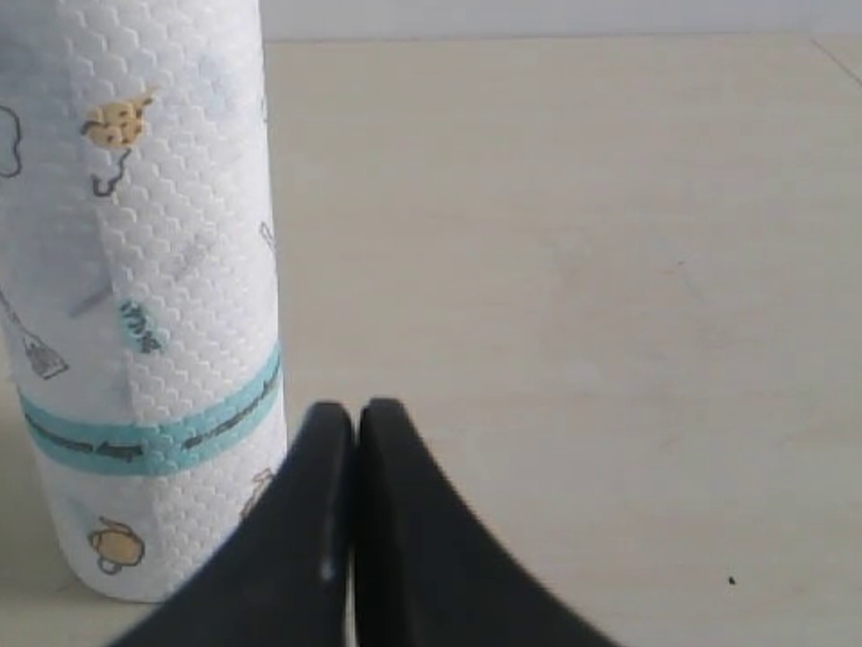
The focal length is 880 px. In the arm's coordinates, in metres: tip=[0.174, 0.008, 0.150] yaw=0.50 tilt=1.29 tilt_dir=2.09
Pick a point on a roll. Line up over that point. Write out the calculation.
Roll: at (106, 194)
Where the gripper would land: below the picture
Offset right in the picture ≈ -0.060 m
Offset up in the picture ≈ 0.093 m
Picture right, in the arm's axes = (cos(yaw), sin(yaw)) = (cos(0.50), sin(0.50)) = (0.878, 0.479)
Picture up, in the arm's axes = (-sin(yaw), cos(yaw)) = (-0.479, 0.878)
Move = offset right * picture right + offset up * picture up = -0.060 * (0.878, 0.479) + 0.093 * (-0.479, 0.878) = (-0.097, 0.053) m
New position = tip + move = (0.174, 0.008) + (-0.097, 0.053) = (0.077, 0.061) m
Distance to move = sqrt((-0.097)^2 + 0.053^2) = 0.111 m
Lined up already (within 0.02 m)? 0.111 >= 0.02, so no
